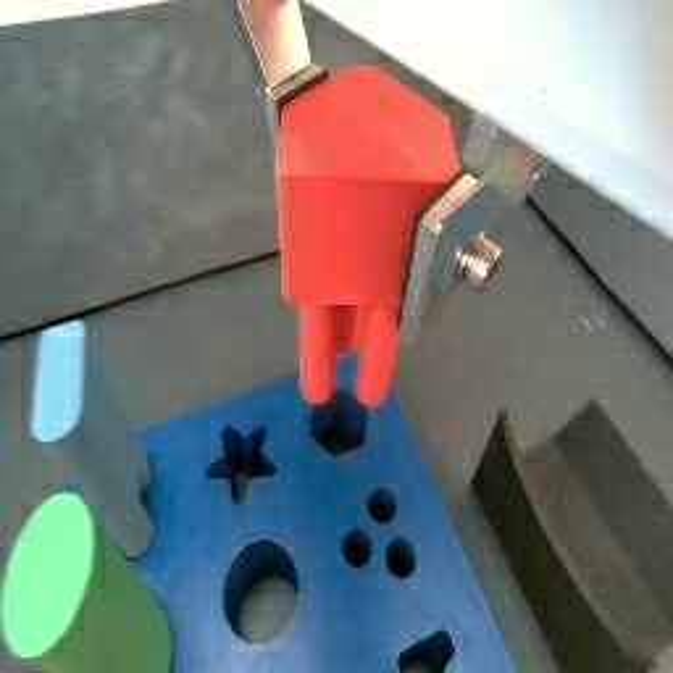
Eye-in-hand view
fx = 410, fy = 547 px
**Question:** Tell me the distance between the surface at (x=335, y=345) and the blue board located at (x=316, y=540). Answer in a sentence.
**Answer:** distance from the surface at (x=335, y=345) to the blue board located at (x=316, y=540) is roughly 0.119 m

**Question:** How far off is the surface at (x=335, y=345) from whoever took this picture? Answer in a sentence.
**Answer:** The z-distance from the camera to the surface at (x=335, y=345) is 0.173 m.

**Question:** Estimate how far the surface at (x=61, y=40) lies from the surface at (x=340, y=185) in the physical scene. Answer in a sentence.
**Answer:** The distance separating the surface at (x=340, y=185) and the surface at (x=61, y=40) is roughly 0.416 m.

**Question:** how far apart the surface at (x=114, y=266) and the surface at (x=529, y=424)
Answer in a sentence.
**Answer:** Measured in 3D, the distance from the surface at (x=114, y=266) to the surface at (x=529, y=424) is 0.409 m.

